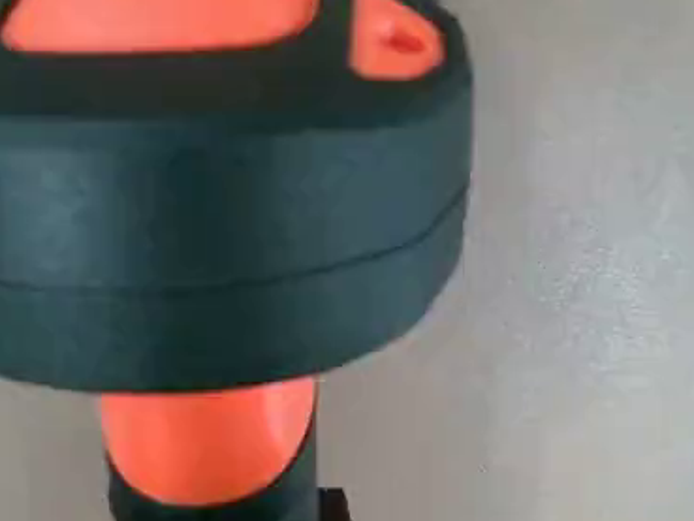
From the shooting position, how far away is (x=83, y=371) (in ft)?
0.224

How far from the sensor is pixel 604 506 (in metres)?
0.195

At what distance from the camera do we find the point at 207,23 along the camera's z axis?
7.2 centimetres

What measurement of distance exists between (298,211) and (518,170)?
0.108 meters

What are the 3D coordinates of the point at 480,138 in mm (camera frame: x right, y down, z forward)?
(28, -26, 159)

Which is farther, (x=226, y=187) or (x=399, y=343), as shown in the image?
(x=399, y=343)

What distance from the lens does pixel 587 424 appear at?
0.186 m

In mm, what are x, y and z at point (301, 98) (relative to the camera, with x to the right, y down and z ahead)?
(-4, -14, 63)

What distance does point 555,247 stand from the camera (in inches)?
6.68

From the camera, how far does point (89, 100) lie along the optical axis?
6.2 cm

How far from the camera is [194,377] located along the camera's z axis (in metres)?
0.069

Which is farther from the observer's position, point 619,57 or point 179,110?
point 619,57

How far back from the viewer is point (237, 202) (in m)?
0.062

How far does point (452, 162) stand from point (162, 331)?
33 millimetres

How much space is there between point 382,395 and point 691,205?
8.2 cm

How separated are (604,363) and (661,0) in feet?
0.271

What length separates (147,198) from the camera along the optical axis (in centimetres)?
6.1

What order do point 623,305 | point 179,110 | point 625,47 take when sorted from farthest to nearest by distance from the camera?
1. point 623,305
2. point 625,47
3. point 179,110

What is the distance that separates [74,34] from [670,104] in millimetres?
132

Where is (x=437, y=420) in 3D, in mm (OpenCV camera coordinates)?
(22, 39, 182)

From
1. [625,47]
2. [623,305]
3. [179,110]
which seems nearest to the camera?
[179,110]

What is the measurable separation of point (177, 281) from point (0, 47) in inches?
1.19

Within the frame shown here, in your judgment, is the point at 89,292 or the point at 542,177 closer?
the point at 89,292
